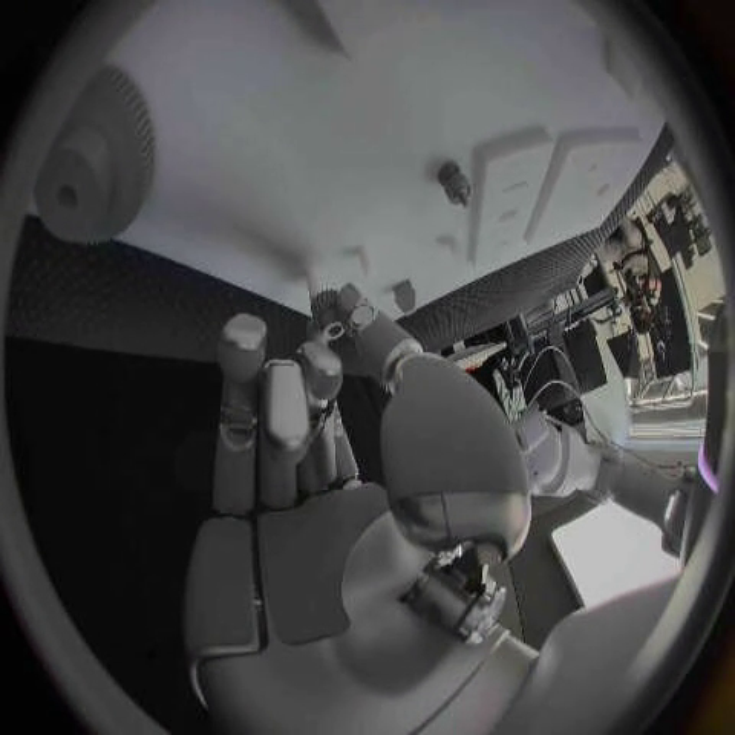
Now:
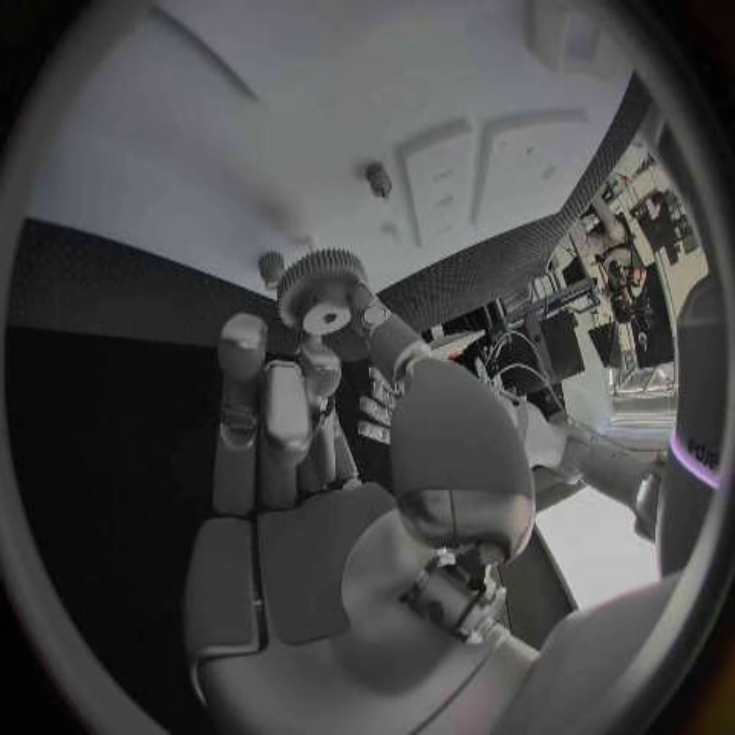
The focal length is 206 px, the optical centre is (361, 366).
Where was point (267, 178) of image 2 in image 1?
[323, 165]
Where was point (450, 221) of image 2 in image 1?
[508, 236]
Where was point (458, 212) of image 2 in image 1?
[517, 226]
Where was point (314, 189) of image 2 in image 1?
[378, 186]
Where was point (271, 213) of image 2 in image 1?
[321, 213]
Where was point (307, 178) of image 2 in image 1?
[372, 171]
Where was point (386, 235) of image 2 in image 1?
[443, 247]
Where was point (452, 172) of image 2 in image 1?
[524, 184]
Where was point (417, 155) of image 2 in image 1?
[497, 161]
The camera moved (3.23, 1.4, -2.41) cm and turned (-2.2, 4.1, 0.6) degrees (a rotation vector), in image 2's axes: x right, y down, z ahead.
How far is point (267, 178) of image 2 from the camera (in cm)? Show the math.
Match in image 1: (323, 165)
Lens distortion: too large to triangulate
Depth ~ 9.4 cm
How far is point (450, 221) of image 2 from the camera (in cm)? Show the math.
Match in image 1: (508, 236)
Lens distortion: too large to triangulate
Depth ~ 17.4 cm
